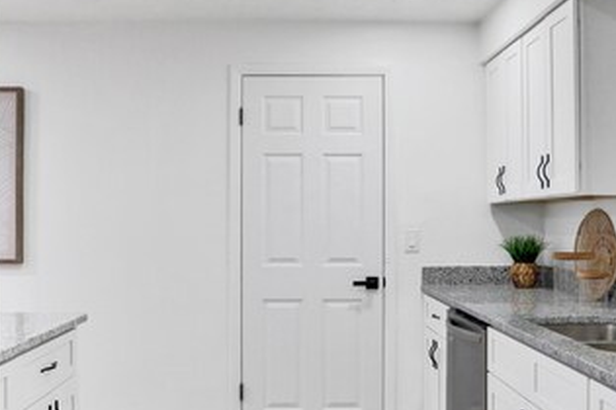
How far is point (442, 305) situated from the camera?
354 centimetres

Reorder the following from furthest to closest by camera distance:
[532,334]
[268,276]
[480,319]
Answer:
[268,276]
[480,319]
[532,334]

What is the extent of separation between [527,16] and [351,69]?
1.08 meters

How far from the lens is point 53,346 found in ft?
7.73

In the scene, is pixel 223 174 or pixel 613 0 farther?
pixel 223 174

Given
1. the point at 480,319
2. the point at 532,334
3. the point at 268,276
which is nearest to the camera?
the point at 532,334

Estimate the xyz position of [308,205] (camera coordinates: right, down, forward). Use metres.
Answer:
(0.00, 0.01, 4.05)

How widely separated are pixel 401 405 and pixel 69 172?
91.3 inches

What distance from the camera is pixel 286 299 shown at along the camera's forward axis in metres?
4.04

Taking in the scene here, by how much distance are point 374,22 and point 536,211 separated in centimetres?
143

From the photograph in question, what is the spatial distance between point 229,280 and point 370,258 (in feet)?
2.67

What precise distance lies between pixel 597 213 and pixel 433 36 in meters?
1.44

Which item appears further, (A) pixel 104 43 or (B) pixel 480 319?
(A) pixel 104 43

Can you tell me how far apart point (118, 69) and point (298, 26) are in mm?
1057

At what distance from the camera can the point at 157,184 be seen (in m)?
4.06

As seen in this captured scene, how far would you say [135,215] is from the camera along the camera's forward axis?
4051 mm

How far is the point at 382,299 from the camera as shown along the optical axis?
4.05m

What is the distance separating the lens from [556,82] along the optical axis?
3.06 meters

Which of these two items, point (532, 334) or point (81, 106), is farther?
point (81, 106)

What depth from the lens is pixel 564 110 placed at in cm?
298

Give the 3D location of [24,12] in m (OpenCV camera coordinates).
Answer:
(-1.54, -1.04, 3.88)

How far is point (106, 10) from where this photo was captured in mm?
3863

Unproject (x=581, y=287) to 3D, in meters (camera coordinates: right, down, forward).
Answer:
(1.30, 0.40, 3.37)
